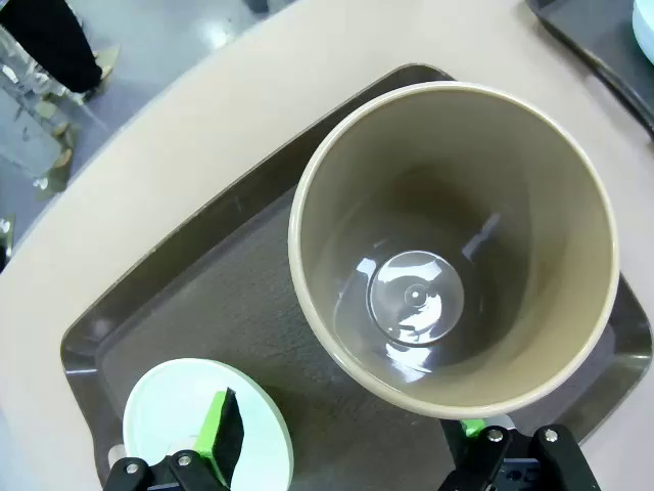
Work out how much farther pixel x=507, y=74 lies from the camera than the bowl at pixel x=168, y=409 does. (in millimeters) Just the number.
55
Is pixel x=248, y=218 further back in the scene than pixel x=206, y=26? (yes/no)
no
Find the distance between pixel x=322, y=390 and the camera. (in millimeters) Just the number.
233
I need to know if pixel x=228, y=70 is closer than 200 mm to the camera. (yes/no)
no
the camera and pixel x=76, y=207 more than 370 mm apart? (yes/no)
no
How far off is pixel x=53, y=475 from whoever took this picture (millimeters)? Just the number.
232
